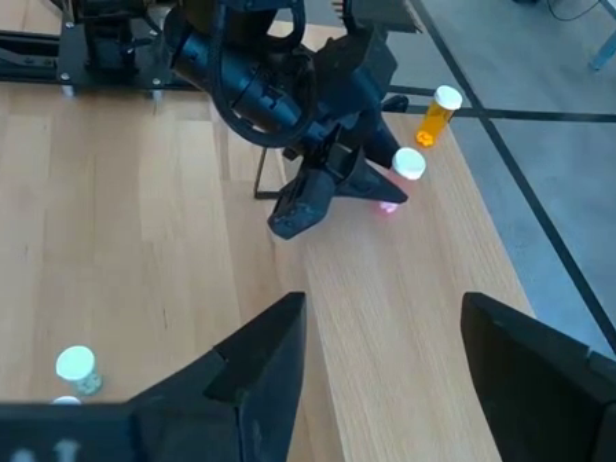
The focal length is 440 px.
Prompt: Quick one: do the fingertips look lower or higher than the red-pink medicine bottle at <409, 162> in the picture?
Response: lower

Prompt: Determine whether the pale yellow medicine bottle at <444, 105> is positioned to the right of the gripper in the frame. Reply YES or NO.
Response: YES

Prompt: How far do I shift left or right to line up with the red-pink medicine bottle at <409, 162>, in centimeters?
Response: right: 5.0 cm

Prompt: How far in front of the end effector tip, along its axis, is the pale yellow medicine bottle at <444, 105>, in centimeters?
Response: 35.5 cm

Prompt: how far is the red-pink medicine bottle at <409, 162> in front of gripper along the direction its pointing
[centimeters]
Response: 28.6 cm

